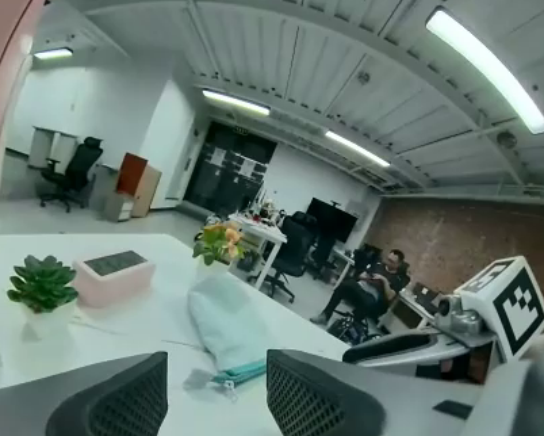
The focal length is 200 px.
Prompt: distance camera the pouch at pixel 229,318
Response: Roughly 29.4 cm

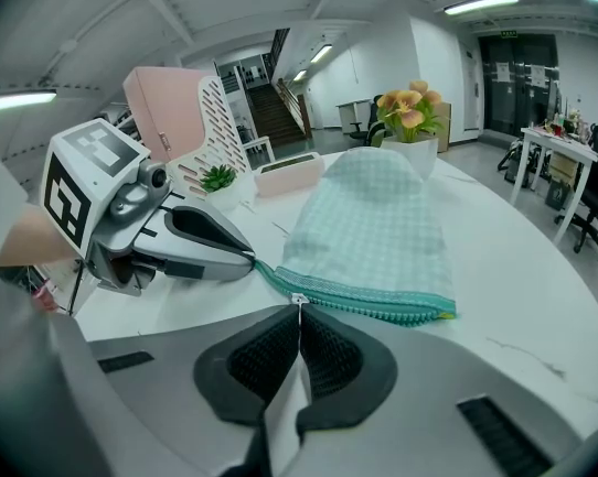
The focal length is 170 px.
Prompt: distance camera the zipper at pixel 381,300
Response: Roughly 9.7 cm

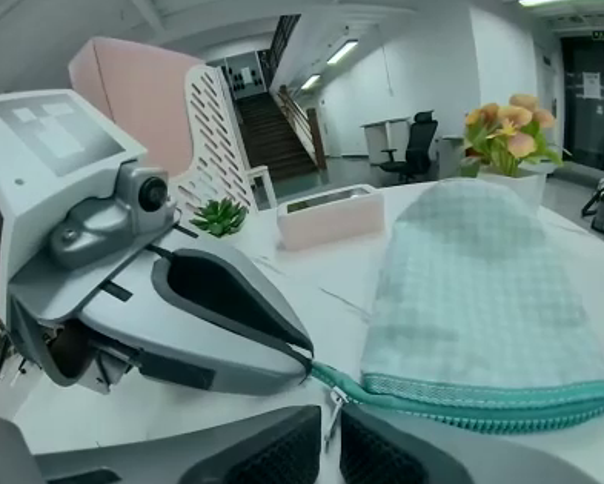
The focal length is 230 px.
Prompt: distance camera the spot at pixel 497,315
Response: Roughly 9.9 cm

